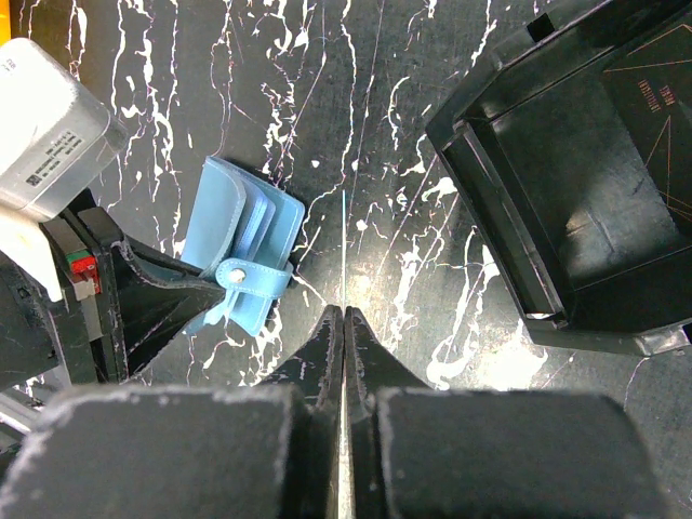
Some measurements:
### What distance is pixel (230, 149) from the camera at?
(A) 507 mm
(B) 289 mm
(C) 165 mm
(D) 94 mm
(B) 289 mm

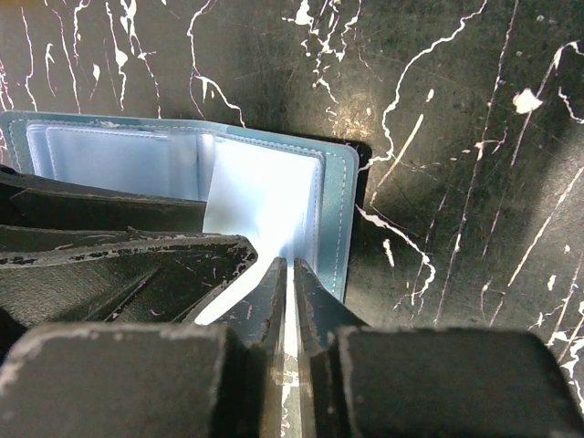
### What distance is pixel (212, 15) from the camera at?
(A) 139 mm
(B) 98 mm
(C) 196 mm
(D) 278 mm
(A) 139 mm

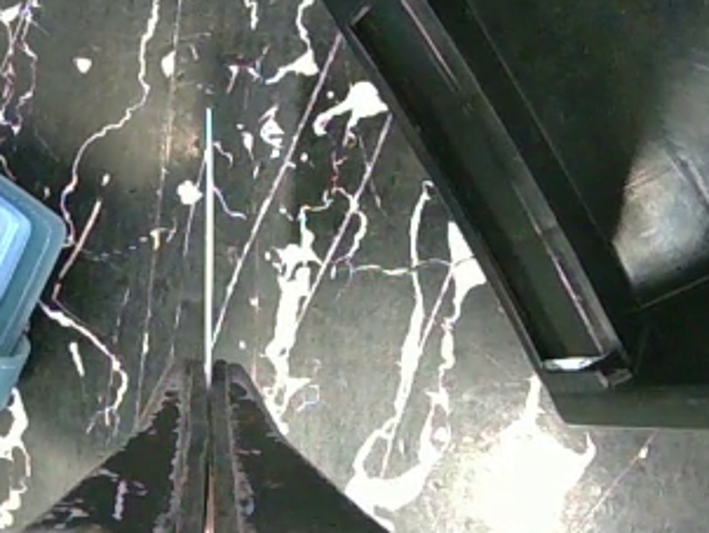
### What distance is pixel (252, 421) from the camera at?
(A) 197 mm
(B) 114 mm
(B) 114 mm

